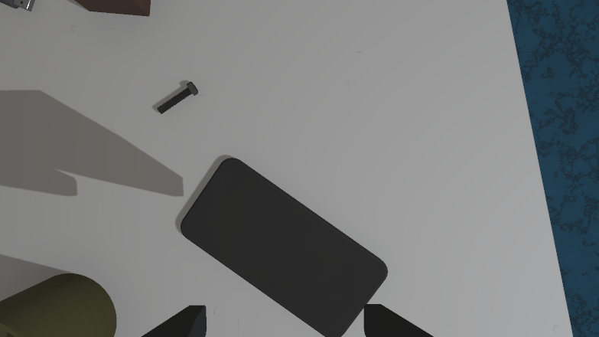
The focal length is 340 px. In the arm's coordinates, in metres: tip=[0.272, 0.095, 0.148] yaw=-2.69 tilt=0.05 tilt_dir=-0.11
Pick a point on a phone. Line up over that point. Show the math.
Phone: pixel (283, 248)
Going straight down, the gripper lands at: (289, 247)
Error right in the picture ≈ -0.005 m
Error up in the picture ≈ -0.001 m
Picture right, in the arm's axes = (cos(yaw), sin(yaw)) = (cos(-2.69), sin(-2.69)) = (-0.900, -0.436)
Picture up, in the arm's axes = (-sin(yaw), cos(yaw)) = (0.436, -0.900)
Move = error right · picture right + error up · picture up = -0.005 · (-0.900, -0.436) + (-0.001) · (0.436, -0.900) = (0.004, 0.003) m
Target = tip + move = (0.272, 0.095) + (0.004, 0.003) = (0.276, 0.098) m
Distance to move = √(0.004² + 0.003²) = 0.005 m
Lined up before moving (within 0.02 m)? 0.005 < 0.02, so yes
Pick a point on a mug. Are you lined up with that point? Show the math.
Mug: pixel (42, 323)
Going straight down, the gripper lands at: (289, 247)
Error right in the picture ≈ -0.157 m
Error up in the picture ≈ -0.034 m
Picture right, in the arm's axes = (cos(yaw), sin(yaw)) = (cos(-2.69), sin(-2.69)) = (-0.900, -0.436)
Picture up, in the arm's axes = (-sin(yaw), cos(yaw)) = (0.436, -0.900)
Move = error right · picture right + error up · picture up = -0.157 · (-0.900, -0.436) + (-0.034) · (0.436, -0.900) = (0.126, 0.099) m
Target = tip + move = (0.272, 0.095) + (0.126, 0.099) = (0.398, 0.194) m
Distance to move = √(0.126² + 0.099²) = 0.160 m
Lined up (within 0.02 m)? 0.160 ≥ 0.02, so no
